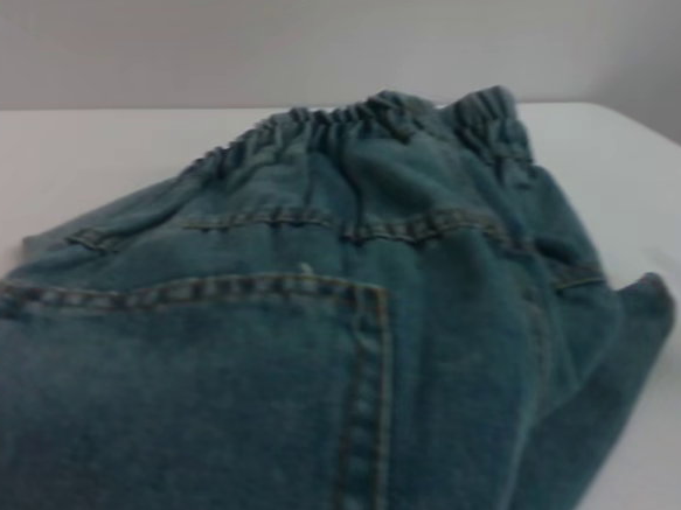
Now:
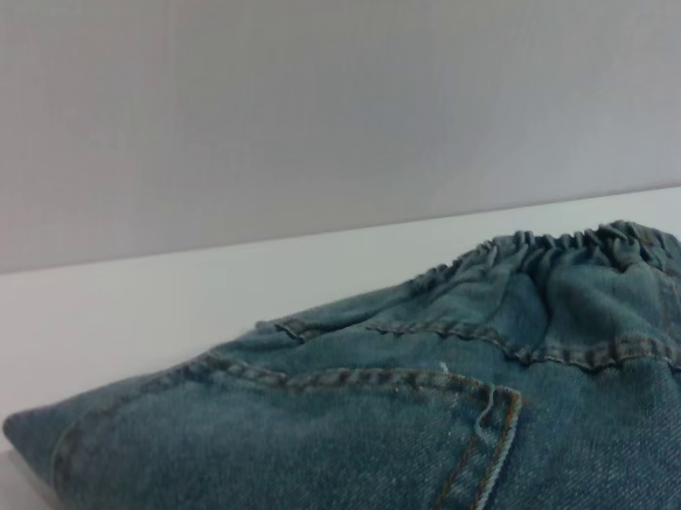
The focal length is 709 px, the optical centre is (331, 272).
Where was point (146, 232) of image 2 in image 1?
out of view
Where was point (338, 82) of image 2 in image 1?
out of view
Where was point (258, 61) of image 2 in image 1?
out of view
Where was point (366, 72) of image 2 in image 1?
out of view
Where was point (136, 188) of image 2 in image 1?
out of view
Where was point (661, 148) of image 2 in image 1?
[487, 68]
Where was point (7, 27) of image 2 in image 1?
out of view
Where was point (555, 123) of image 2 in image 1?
[382, 29]
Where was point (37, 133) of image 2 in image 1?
out of view
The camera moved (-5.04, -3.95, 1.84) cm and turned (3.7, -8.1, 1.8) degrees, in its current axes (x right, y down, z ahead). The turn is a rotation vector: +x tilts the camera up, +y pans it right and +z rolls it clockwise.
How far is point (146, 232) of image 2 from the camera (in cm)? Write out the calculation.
Match in image 1: out of view, so can't triangulate
Depth ≈ 38.3 cm
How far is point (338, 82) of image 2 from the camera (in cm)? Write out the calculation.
Match in image 1: out of view, so can't triangulate
Depth ≈ 38.6 cm
